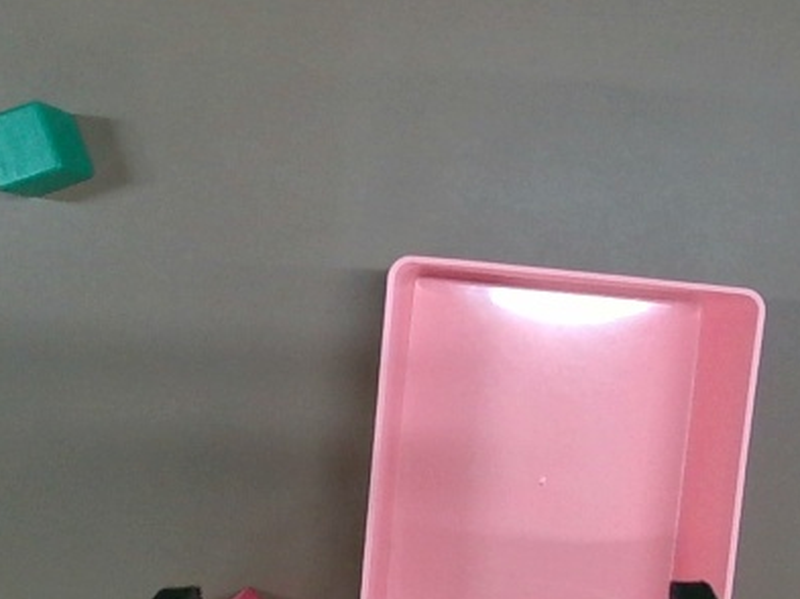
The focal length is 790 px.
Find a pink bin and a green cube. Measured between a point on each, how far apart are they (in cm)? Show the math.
Pink bin: pixel (562, 414), depth ≈ 59.5 cm
Green cube: pixel (29, 143), depth ≈ 53.0 cm
Difference in the image plane ≈ 41.4 cm
Depth difference = 59.5 - 53.0 = 6.5 cm
Distance = sqrt(difference in the image plane^2 + depth difference^2) = sqrt(41.4^2 + 6.5^2) = 41.9 cm
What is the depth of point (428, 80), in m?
0.58
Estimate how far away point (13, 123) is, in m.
0.53
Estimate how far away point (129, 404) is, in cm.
58.8
